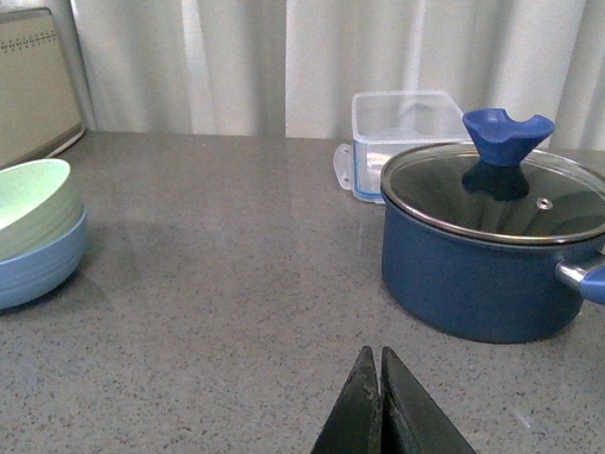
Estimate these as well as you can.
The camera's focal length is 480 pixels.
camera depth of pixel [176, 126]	0.78m
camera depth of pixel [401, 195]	0.33m
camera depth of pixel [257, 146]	0.70m
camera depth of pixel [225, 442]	0.26m
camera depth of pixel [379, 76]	0.70m
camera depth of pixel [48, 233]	0.35m
